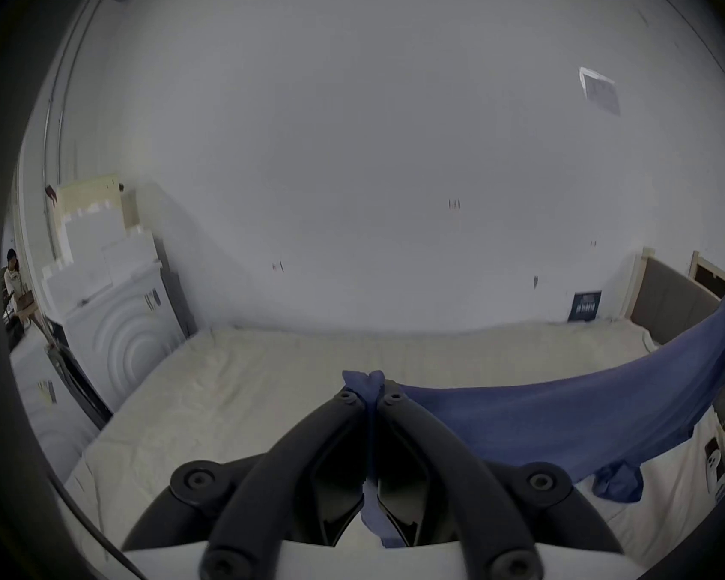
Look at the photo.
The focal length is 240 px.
Q1. the depth at the surface at (514,309)?
[A] 31.6 in [B] 52.5 in [C] 11.5 in [D] 19.1 in
A1. A

Q2. How far off is the surface at (277,308) from whoever took this picture?
[A] 17.2 in [B] 37.8 in
A2. B

Q3. Is the surface at (291,405) less than 40 in from the camera?
[A] No [B] Yes
A3. B

Q4. Estimate how far from the lens the surface at (404,178) is.
[A] 37.7 in [B] 26.9 in
A4. B

